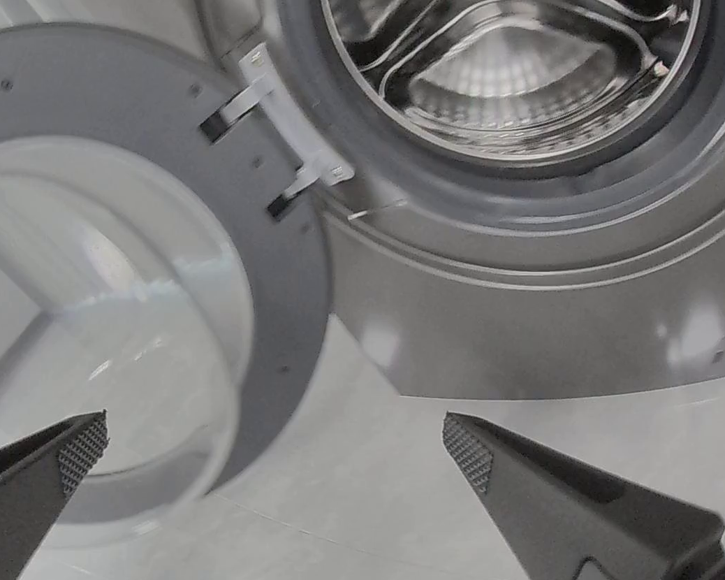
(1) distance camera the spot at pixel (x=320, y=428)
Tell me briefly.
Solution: 65.0 cm or so.
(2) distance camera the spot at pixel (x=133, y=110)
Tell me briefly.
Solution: 18.8 cm or so.
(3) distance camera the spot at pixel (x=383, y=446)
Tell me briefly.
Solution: 57.0 cm or so.
